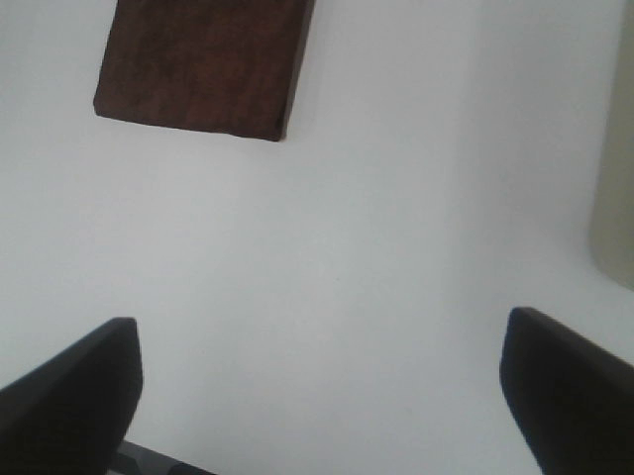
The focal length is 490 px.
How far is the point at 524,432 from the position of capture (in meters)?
0.11

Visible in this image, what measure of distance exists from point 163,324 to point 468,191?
254 mm

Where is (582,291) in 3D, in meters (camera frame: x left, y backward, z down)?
(-0.172, -0.325, 0.046)

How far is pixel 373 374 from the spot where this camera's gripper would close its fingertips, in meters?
0.25

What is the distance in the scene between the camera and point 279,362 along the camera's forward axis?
372 mm

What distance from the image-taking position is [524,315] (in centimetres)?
11.1

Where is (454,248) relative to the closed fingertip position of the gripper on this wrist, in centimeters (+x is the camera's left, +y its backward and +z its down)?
(-9.5, -22.6, -1.1)

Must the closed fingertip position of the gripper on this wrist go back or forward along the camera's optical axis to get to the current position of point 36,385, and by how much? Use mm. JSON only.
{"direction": "back", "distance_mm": 35}

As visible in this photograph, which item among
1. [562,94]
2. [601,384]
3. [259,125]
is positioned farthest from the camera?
[259,125]

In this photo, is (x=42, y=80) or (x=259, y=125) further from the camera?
(x=42, y=80)

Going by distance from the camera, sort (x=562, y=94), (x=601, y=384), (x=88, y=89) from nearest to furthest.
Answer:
1. (x=601, y=384)
2. (x=562, y=94)
3. (x=88, y=89)

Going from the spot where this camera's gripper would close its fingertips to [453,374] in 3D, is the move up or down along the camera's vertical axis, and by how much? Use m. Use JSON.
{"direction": "down", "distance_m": 0.074}

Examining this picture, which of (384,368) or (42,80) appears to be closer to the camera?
(384,368)

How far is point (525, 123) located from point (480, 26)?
0.250 feet

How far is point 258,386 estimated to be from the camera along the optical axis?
374mm

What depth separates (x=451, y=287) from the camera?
34.5 cm

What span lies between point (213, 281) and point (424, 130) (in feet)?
0.65

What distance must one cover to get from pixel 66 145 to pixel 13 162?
2.27 inches

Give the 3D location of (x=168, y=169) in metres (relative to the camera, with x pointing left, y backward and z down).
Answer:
(0.121, -0.404, -0.041)

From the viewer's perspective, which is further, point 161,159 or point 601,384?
point 161,159

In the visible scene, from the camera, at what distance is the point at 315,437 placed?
1.186 feet

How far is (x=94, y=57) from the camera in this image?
1.413 ft

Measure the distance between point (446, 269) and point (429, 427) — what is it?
0.355 feet

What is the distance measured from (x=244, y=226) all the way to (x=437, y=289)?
0.15 meters

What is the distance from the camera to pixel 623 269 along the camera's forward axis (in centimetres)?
32.0

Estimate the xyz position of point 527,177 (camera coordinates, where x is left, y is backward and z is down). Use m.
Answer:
(-0.142, -0.338, -0.029)

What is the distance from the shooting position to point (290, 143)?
381 mm
